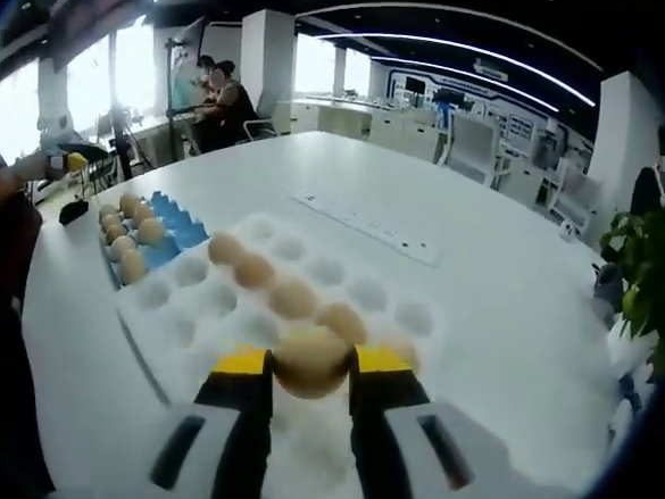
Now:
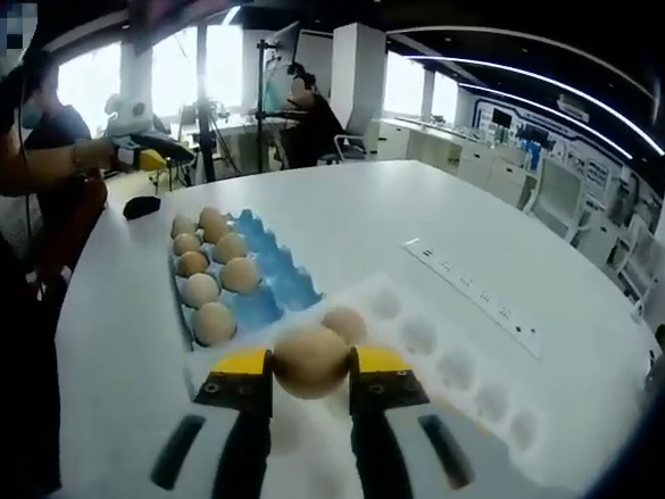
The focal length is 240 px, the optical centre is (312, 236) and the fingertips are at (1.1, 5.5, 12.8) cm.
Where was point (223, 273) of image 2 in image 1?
[138, 233]
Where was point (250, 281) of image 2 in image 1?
[158, 234]
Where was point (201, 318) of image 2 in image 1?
[124, 266]
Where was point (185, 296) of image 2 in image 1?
[112, 256]
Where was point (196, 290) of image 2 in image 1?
[119, 250]
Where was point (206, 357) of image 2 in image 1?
[132, 295]
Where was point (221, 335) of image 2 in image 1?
[137, 274]
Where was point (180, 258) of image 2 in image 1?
[106, 233]
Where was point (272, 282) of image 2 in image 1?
[174, 233]
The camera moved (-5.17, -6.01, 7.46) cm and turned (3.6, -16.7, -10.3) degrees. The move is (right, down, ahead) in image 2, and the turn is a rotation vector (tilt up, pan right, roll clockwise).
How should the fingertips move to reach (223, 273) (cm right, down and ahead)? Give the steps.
Same point in image 1: (138, 233)
Lens distortion: too large to triangulate
Estimated depth ≈ 24.2 cm
Right of the camera ≈ -9.5 cm
Down from the camera ≈ 4.0 cm
Offset = (right, down, depth) − fingertips = (-9.5, 4.0, 24.2) − (1.1, 5.5, 12.8) = (-10.6, -1.5, 11.4) cm
Between the fingers? no
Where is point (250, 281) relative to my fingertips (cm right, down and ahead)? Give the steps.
Same point in image 1: (158, 234)
Lens distortion: too large to triangulate
Estimated depth ≈ 23.9 cm
Right of the camera ≈ -6.3 cm
Down from the camera ≈ 4.6 cm
Offset = (right, down, depth) − fingertips = (-6.3, 4.6, 23.9) − (1.1, 5.5, 12.8) = (-7.4, -0.9, 11.1) cm
Between the fingers? no
